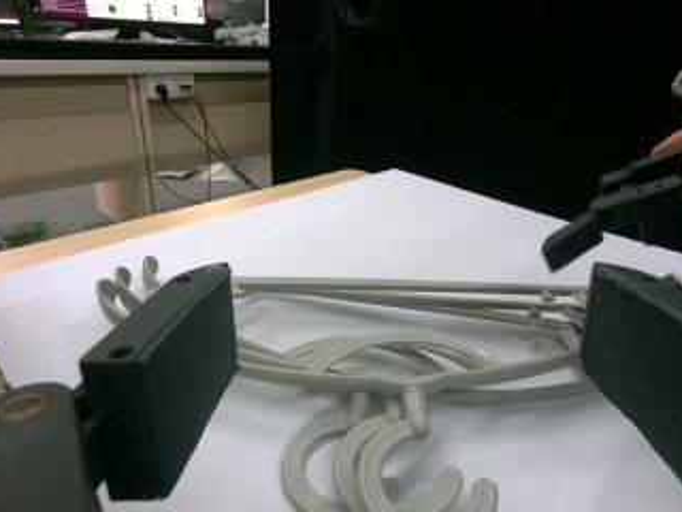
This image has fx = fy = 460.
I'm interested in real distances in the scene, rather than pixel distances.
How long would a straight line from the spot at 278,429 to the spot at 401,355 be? 100 mm
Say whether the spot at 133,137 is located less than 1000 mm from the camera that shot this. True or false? False
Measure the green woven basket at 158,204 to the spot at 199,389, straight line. Green woven basket not visible
